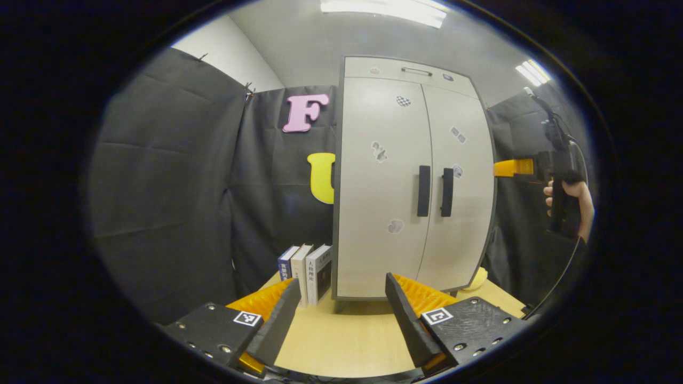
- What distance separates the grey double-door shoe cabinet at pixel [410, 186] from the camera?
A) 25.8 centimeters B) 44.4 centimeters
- B
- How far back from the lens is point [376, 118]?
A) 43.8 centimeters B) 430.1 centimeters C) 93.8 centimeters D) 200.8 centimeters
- A
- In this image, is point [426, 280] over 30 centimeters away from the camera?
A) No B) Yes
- B
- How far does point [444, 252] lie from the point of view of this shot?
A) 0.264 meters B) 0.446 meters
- B
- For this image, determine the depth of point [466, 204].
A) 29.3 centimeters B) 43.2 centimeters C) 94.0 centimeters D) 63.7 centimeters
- B
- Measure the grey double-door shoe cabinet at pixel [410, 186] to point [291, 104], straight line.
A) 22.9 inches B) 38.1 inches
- B
